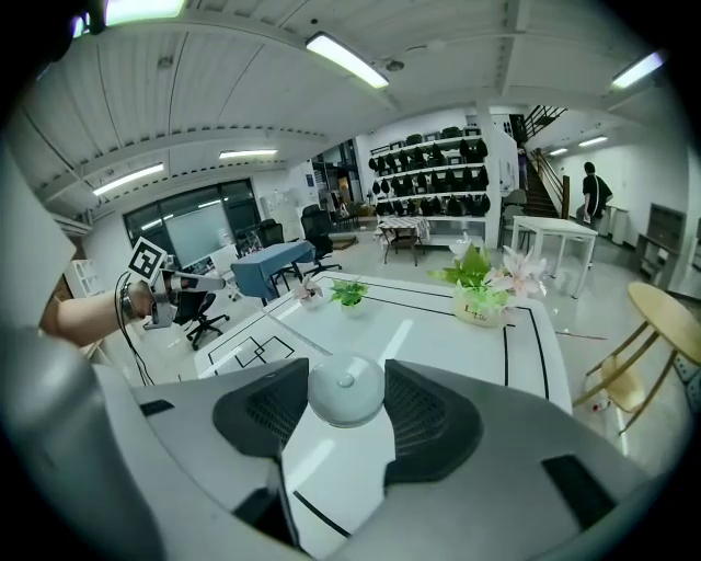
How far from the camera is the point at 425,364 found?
0.265 m

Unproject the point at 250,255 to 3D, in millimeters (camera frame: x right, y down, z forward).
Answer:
(-1249, -288, 1919)

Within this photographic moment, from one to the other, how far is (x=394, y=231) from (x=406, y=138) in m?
1.715

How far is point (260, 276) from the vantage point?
1482 millimetres

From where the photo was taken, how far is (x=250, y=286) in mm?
1670

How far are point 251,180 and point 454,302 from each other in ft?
17.985

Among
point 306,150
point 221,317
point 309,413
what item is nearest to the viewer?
point 309,413

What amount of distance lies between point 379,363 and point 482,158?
3.104m

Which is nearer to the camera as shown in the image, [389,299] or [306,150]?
[389,299]

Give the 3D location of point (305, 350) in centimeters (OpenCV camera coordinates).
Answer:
(-9.9, 16.4, 35.6)

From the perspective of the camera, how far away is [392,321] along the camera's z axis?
38.6 centimetres

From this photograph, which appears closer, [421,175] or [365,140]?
[421,175]

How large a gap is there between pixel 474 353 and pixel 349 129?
453.2 centimetres

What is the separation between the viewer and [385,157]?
2.550 meters

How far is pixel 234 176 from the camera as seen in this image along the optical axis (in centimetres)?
363.1

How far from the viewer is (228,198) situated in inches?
151.03

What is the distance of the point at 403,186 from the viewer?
8.657ft

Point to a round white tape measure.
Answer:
(345, 388)
